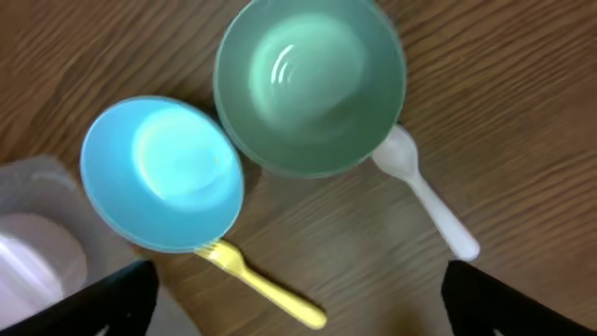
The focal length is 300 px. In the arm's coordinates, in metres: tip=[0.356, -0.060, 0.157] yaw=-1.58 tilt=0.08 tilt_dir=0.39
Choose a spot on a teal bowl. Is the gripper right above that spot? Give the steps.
Teal bowl: pixel (162, 171)
Spot straight below the gripper: (303, 141)
Gap right in the picture ≈ -0.123 m
Gap up in the picture ≈ -0.031 m
Picture right, in the arm's axes = (cos(yaw), sin(yaw)) = (cos(-1.58), sin(-1.58)) = (-0.009, -1.000)
Picture up, in the arm's axes = (-sin(yaw), cos(yaw)) = (1.000, -0.009)
Move = gap right × picture right + gap up × picture up = -0.123 × (-0.009, -1.000) + (-0.031) × (1.000, -0.009) = (-0.030, 0.123) m
New position = tip + move = (0.356, -0.060) + (-0.030, 0.123) = (0.326, 0.063) m
Length of the move = √((-0.030)² + 0.123²) = 0.127 m
Lined up (within 0.02 m)? 0.127 ≥ 0.02, so no
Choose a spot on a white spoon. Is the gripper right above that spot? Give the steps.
White spoon: pixel (395, 154)
Spot straight below the gripper: (303, 141)
Gap right in the picture ≈ 0.073 m
Gap up in the picture ≈ -0.008 m
Picture right, in the arm's axes = (cos(yaw), sin(yaw)) = (cos(-1.58), sin(-1.58)) = (-0.009, -1.000)
Picture up, in the arm's axes = (-sin(yaw), cos(yaw)) = (1.000, -0.009)
Move = gap right × picture right + gap up × picture up = 0.073 × (-0.009, -1.000) + (-0.008) × (1.000, -0.009) = (-0.009, -0.073) m
New position = tip + move = (0.356, -0.060) + (-0.009, -0.073) = (0.347, -0.133) m
Length of the move = √((-0.009)² + (-0.073)²) = 0.074 m
Lined up (within 0.02 m)? 0.074 ≥ 0.02, so no
